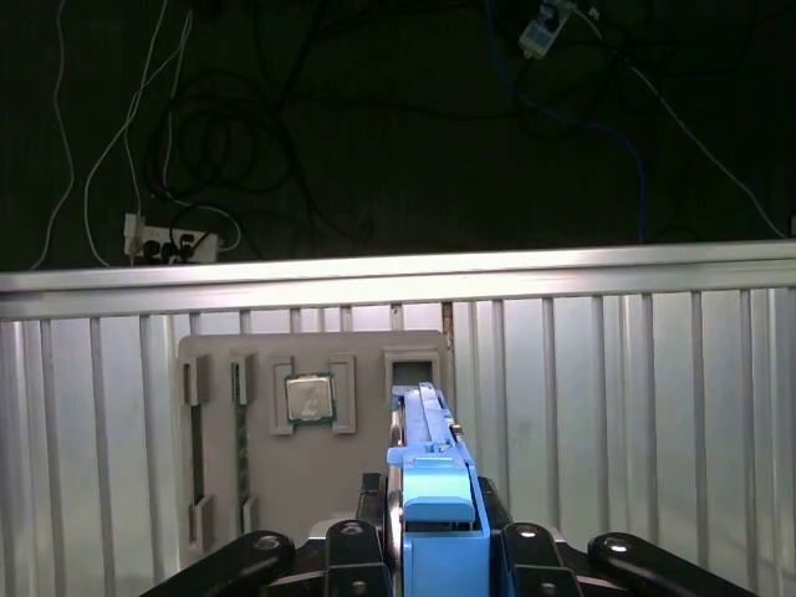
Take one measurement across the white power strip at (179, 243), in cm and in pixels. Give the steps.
Actual span: about 22.2 cm
Edges: (125, 233), (216, 250)
Apparent span = sqrt((216 - 125)^2 + (250 - 233)^2) = 93 px
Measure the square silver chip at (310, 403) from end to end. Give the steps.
Actual span: about 3.6 cm
Edges: (310, 374), (310, 422)
Apparent span = 422 - 374 = 48 px
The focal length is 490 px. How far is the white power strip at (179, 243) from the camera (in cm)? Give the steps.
Distance = focal length * actual span / apparent span = 490 * 22.2 / 93 = 117.0 cm
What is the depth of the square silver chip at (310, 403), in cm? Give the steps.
Distance = focal length * actual span / apparent span = 490 * 3.6 / 48 = 36.8 cm
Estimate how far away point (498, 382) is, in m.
0.39
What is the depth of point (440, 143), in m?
1.22
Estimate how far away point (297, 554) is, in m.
0.10
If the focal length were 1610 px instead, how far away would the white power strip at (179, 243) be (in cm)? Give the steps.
Distance = focal length * actual span / apparent span = 1610 * 22.2 / 93 = 384.3 cm
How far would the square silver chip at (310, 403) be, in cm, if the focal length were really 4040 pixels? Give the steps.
Distance = focal length * actual span / apparent span = 4040 * 3.6 / 48 = 303.0 cm
